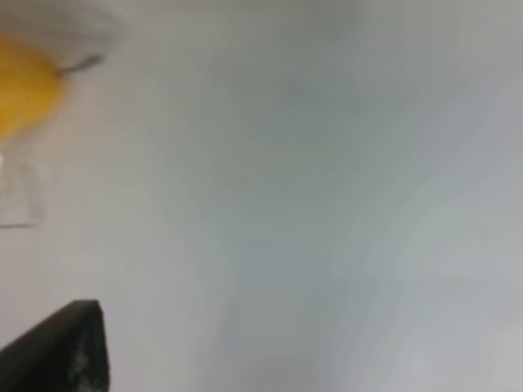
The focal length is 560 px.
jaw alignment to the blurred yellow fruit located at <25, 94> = 0.133 metres left, then 0.015 metres up
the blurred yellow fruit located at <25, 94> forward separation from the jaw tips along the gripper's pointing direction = 0.169 metres
